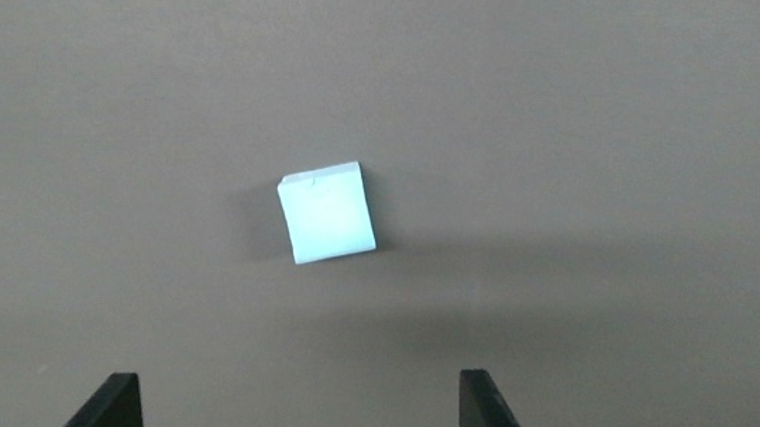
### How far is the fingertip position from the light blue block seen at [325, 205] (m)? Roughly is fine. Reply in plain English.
Straight-line range from the fingertips to the light blue block seen at [325, 205]: 0.25 m.

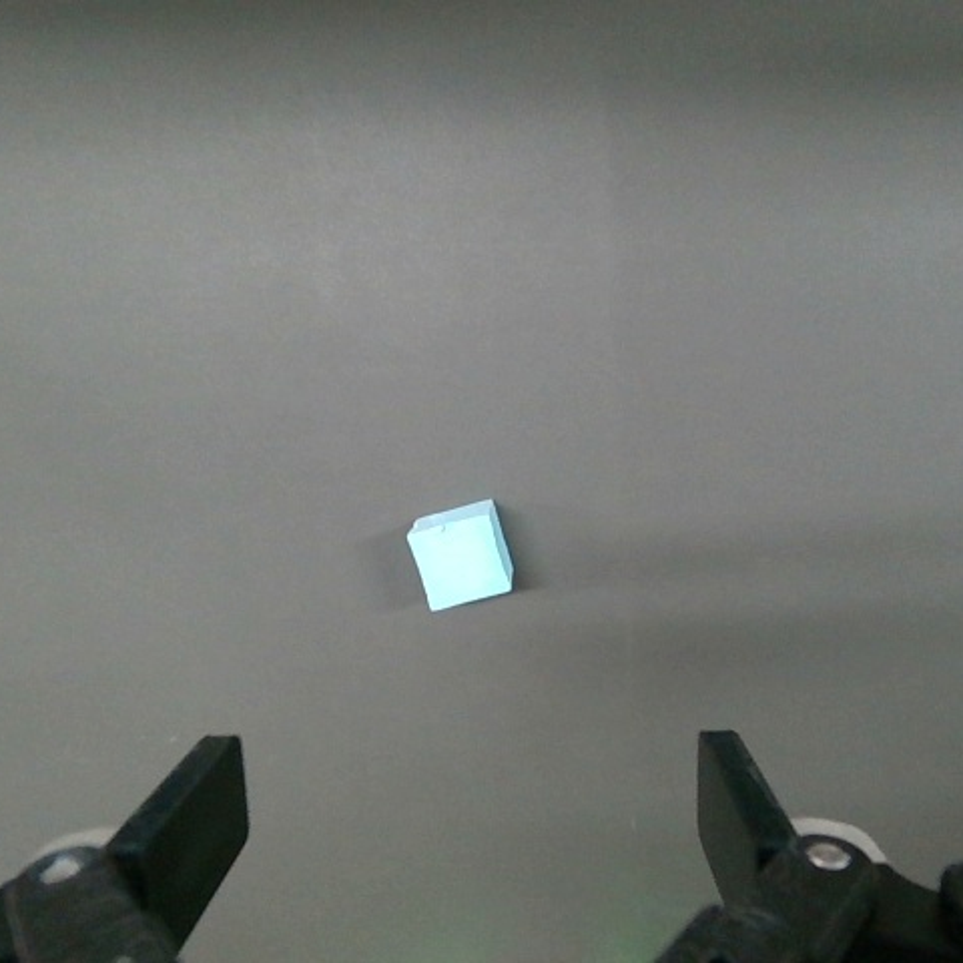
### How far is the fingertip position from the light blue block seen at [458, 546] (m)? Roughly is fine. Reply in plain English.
Straight-line range from the fingertips to the light blue block seen at [458, 546]: 0.40 m.

